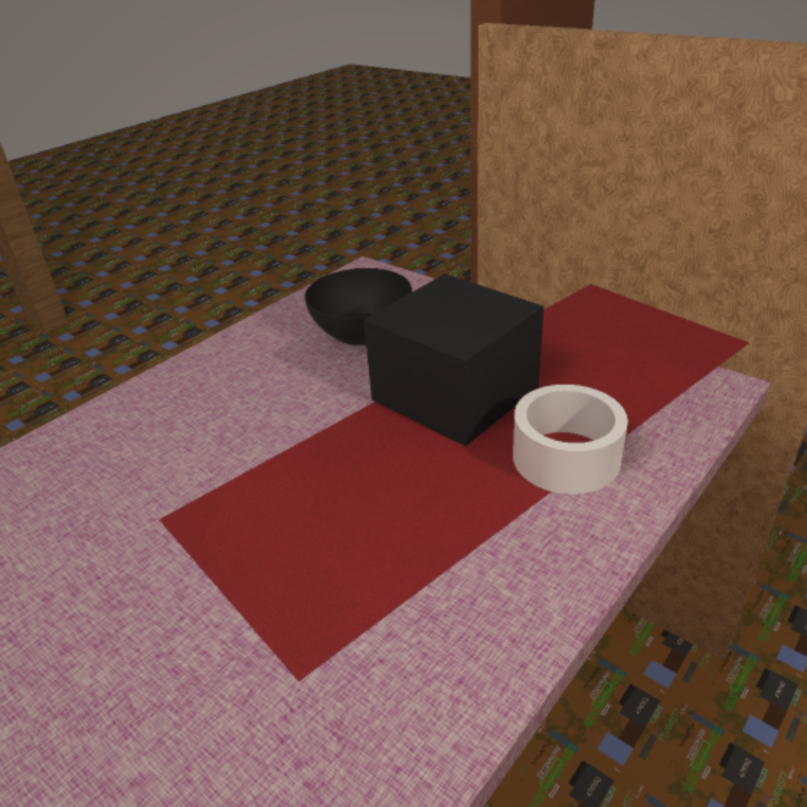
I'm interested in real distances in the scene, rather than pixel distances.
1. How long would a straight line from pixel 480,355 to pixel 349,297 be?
30.3 centimeters.
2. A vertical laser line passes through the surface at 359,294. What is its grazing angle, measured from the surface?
33 deg.
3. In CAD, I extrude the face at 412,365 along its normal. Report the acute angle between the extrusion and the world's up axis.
90 deg.
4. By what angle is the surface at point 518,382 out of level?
90 deg.
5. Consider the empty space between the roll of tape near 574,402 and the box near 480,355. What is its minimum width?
3.3 centimeters.
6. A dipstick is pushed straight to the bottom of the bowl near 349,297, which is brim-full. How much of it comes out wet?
4.9 centimeters.
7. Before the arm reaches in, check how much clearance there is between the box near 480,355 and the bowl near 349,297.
4.7 centimeters.
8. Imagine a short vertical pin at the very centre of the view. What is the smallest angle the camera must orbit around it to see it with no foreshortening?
36 deg.
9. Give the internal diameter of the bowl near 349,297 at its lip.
12.2 centimeters.
